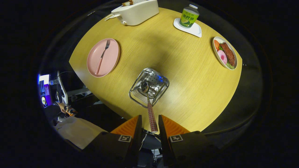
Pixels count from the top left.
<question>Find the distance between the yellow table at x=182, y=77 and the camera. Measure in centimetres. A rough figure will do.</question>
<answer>~27 centimetres.</answer>
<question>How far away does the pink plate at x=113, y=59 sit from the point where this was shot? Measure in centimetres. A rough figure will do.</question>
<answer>~27 centimetres.</answer>
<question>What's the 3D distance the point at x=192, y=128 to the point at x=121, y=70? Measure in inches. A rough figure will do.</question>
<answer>~18 inches.</answer>
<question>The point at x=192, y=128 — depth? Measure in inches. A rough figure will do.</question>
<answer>~12 inches.</answer>
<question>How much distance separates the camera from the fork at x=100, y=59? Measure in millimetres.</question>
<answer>~276 millimetres.</answer>
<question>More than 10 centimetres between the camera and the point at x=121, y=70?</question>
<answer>Yep.</answer>
